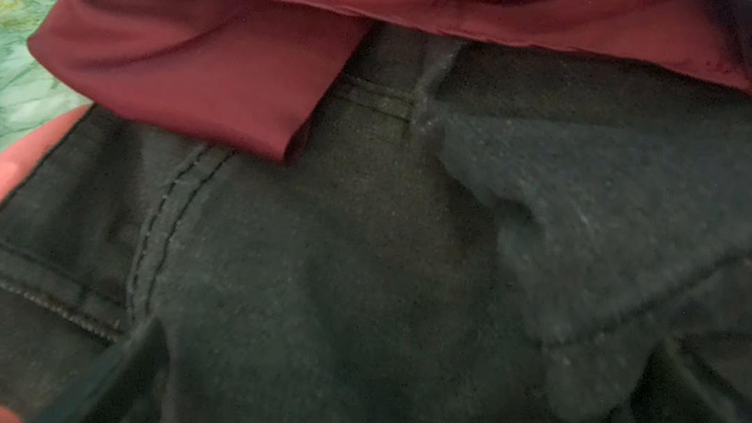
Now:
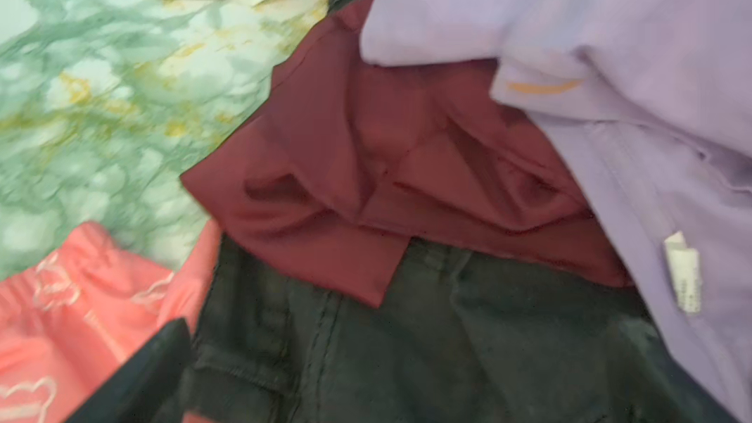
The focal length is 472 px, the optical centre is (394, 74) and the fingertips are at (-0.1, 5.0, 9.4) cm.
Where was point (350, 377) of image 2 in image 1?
[213, 274]
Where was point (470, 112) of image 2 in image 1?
out of view
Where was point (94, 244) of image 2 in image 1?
out of view
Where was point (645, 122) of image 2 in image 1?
out of view
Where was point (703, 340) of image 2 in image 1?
out of view
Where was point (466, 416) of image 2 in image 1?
[451, 367]
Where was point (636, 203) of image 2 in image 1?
out of view
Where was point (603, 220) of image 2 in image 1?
out of view
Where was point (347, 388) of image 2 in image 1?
[204, 293]
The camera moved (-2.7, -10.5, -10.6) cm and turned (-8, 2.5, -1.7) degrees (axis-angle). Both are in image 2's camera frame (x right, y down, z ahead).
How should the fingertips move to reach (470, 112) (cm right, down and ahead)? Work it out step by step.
Same point in image 1: out of view, so can't triangulate
Estimated depth: about 22.8 cm
Right of the camera = (x - centre x) * depth / focal length = (470 - 394) * 22.8 / 472 = 3.7 cm
Down from the camera = (y - centre y) * depth / focal length = (112 - 74) * 22.8 / 472 = 1.8 cm
Offset = (right, down, depth) - fingertips = (3.7, 1.8, 22.8) - (-0.1, 5.0, 9.4) = (3.8, -3.2, 13.4) cm
Would the fingertips close on that exact spot? no
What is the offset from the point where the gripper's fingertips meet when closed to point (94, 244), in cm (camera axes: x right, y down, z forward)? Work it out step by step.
Same point in image 1: out of view, so can't triangulate
Estimated depth: about 28.4 cm
Right of the camera: about -18.2 cm
Down from the camera: about 9.7 cm
Offset = (right, down, depth) - fingertips = (-18.2, 9.7, 28.4) - (-0.1, 5.0, 9.4) = (-18.1, 4.7, 19.0) cm
Would the fingertips close on that exact spot? no
